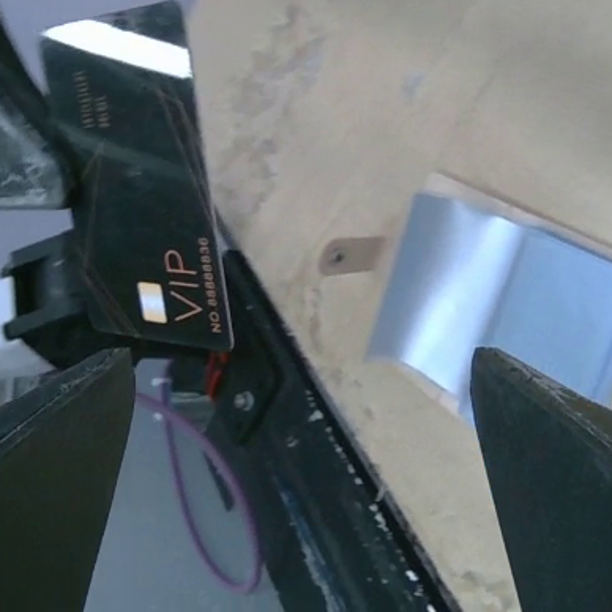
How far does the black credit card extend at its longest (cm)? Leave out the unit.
8.5
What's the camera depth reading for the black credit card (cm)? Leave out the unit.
16.8
